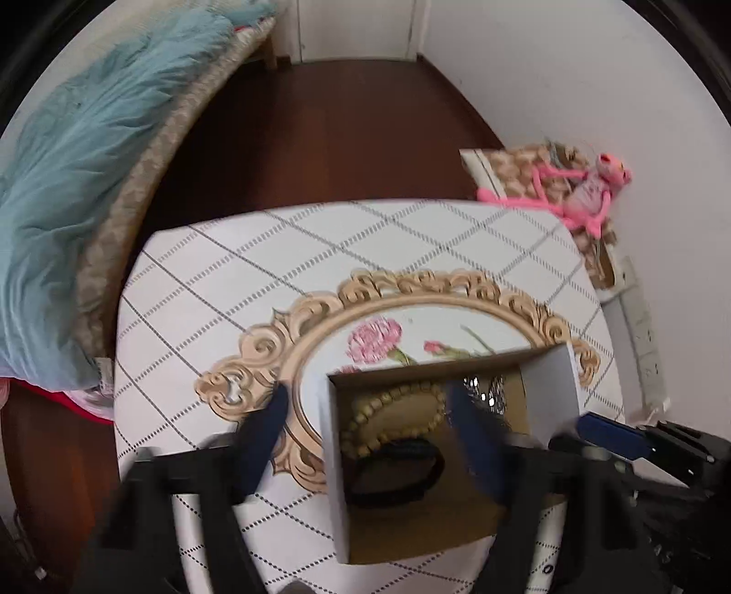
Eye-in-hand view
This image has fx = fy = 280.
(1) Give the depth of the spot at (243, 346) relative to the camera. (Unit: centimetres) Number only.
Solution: 22.5
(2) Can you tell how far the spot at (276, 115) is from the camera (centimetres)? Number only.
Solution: 106.8
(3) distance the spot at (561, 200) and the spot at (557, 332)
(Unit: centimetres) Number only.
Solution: 60.9
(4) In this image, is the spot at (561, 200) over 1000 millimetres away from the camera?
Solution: No
